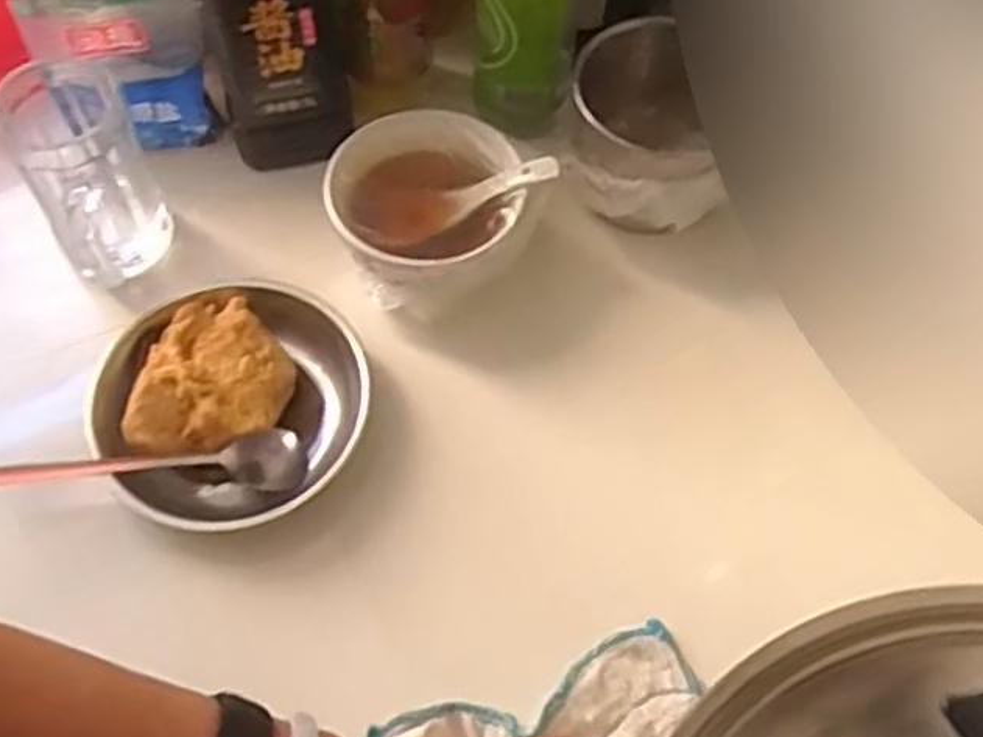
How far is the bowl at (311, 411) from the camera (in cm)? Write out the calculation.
Edges: (86, 407), (370, 407)
Physical span ~ 17.1 cm
Apparent span = 370 - 86 = 284 px
Focal length ~ 1000 px
Distance from the camera = focal length * physical span / apparent span = 1000 * 17.1 / 284 = 60.2 cm
